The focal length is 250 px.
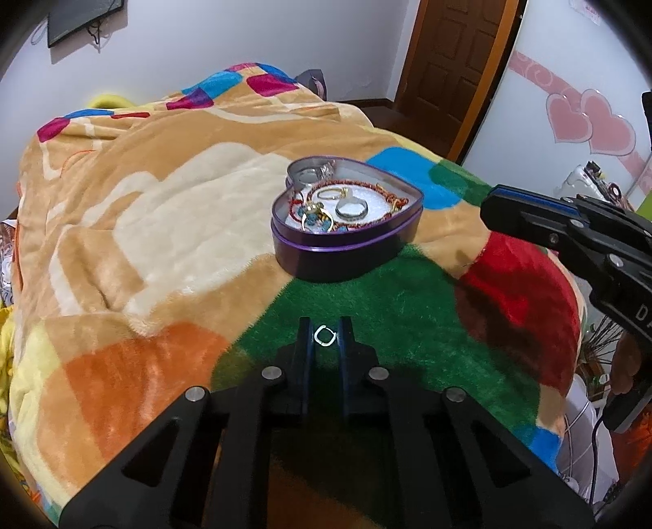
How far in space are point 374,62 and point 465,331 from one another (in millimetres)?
2040

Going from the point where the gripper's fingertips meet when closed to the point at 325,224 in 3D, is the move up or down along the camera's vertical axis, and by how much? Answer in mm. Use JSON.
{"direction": "up", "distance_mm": 57}

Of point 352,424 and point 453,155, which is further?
point 453,155

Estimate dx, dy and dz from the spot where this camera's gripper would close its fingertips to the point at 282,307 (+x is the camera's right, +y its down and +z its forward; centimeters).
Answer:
(-2.4, -1.0, 0.5)

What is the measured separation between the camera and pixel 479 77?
1.067 meters

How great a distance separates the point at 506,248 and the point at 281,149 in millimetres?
230

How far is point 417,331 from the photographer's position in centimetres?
13.1

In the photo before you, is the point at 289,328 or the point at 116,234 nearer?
the point at 289,328

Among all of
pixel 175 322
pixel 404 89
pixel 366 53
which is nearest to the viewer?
pixel 175 322

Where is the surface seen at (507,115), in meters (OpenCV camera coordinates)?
(0.759, -0.615, 0.709)

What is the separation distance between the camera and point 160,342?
0.111 m

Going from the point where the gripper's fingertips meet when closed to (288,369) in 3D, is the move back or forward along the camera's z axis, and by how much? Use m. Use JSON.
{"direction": "back", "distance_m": 0.048}

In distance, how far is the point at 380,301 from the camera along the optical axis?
0.462 ft

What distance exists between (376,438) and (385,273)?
0.316 feet

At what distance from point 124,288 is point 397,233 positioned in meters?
0.182

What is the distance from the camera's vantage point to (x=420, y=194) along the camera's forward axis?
0.156 m

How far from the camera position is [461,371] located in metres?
0.115

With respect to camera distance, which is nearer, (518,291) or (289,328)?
(289,328)

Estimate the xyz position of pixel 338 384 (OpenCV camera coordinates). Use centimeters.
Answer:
(0.6, 5.9, 11.1)

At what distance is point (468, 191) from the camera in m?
0.229

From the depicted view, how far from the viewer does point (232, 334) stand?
0.399 feet

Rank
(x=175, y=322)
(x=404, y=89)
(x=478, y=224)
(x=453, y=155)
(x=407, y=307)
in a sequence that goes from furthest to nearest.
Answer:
(x=404, y=89)
(x=453, y=155)
(x=478, y=224)
(x=407, y=307)
(x=175, y=322)

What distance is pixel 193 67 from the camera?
2.712ft

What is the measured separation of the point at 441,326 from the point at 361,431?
0.075 metres

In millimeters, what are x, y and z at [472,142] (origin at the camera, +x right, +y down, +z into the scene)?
(681, -559, 925)

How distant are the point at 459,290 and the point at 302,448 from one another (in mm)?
131

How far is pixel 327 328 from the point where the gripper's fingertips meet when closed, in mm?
2
